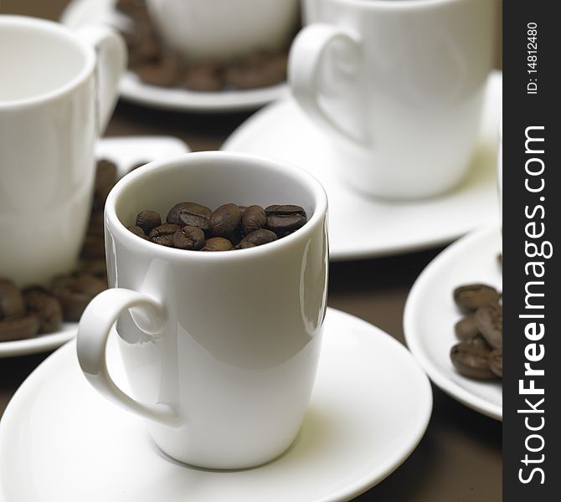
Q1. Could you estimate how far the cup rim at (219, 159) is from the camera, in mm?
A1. Roughly 456 mm

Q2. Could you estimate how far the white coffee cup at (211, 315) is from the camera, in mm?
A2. Roughly 421 mm

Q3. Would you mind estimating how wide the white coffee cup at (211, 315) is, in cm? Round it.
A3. Roughly 6 cm

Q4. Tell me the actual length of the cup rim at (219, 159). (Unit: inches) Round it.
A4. Roughly 2 in

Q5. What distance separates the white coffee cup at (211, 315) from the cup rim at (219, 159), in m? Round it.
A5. Roughly 0.05 m

